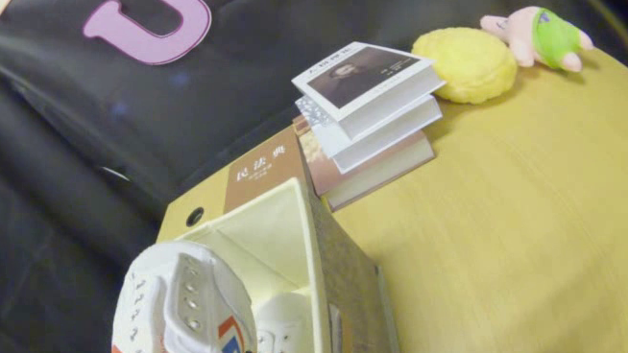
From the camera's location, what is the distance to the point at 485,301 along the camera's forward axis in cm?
24.1

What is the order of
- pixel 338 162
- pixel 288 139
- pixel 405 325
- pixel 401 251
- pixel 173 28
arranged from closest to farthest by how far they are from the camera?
pixel 405 325 < pixel 401 251 < pixel 338 162 < pixel 288 139 < pixel 173 28

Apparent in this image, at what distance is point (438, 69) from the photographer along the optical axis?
1.414 feet

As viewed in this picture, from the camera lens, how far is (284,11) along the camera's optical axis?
2.388 feet

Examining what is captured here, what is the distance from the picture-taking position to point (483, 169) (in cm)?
36.5

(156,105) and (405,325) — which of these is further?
(156,105)

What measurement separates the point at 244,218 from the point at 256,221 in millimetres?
11

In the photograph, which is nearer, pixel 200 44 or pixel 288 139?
pixel 288 139

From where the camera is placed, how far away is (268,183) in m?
0.53

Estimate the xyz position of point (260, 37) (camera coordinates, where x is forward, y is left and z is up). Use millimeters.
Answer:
(770, 116, 435)

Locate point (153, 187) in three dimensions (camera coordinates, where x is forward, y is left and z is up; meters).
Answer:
(0.942, 0.524, -0.028)

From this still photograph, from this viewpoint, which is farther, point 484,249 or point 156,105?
point 156,105

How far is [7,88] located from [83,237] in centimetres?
67.6

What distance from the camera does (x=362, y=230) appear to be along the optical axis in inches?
15.55

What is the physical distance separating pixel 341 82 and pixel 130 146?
0.74 m

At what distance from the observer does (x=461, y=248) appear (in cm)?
30.1

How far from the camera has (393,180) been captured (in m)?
0.44

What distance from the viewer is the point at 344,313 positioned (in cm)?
17.0

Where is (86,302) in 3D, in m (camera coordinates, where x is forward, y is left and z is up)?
(0.590, 0.575, -0.358)

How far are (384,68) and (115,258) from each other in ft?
2.91

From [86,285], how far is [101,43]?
31.69 inches

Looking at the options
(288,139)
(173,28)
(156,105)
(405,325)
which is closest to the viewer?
(405,325)

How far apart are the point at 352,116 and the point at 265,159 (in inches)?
10.08
